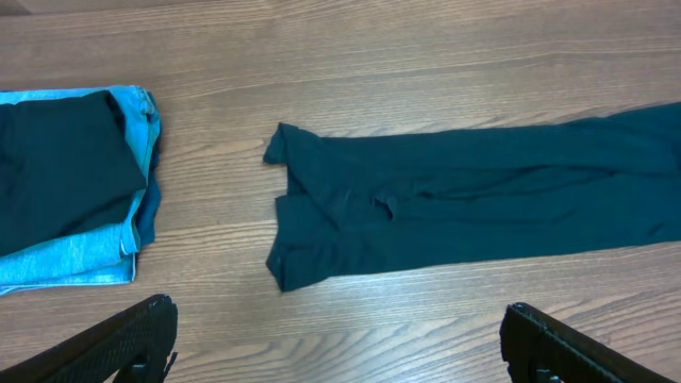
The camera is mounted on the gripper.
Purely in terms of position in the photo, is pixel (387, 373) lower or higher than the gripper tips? Lower
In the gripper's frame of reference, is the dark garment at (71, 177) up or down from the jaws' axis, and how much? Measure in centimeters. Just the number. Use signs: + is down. 8.1
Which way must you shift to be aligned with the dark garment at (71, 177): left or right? left
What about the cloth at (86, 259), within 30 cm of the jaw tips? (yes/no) No
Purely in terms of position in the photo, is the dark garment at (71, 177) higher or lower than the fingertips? Higher
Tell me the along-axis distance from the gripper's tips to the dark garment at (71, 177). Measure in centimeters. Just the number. 27.8
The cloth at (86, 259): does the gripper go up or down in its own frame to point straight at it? down
